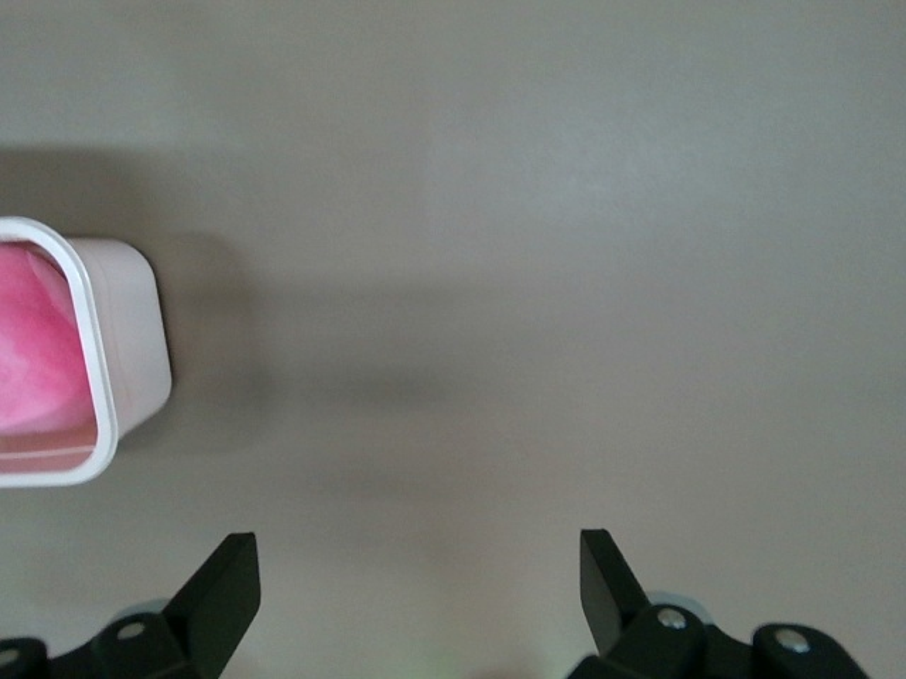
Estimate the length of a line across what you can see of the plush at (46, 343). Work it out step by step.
Actual size ≈ 16.0 cm
Opposite edges: (46, 259), (46, 432)
Size in pixels = 432 - 259 = 173 px
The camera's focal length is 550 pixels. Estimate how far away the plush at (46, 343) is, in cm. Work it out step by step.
Distance = focal length × actual size / size in pixels = 550 × 16.0 / 173 = 50.9 cm
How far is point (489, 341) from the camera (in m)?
0.578
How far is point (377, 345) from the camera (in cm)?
59.1
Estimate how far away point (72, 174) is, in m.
0.578
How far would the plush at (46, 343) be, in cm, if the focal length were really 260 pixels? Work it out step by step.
Distance = focal length × actual size / size in pixels = 260 × 16.0 / 173 = 24.0 cm
